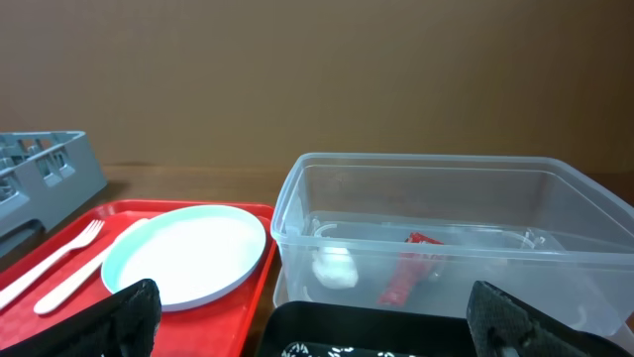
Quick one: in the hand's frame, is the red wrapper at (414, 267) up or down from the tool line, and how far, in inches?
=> 4.0 inches down
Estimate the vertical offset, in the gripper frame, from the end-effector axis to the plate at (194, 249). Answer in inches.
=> 7.0 inches down
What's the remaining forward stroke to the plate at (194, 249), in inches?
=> 10.0 inches
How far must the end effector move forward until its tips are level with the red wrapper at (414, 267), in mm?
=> 134 millimeters
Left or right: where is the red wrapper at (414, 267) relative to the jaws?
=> Right
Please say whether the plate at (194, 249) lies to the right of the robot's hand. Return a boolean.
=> False
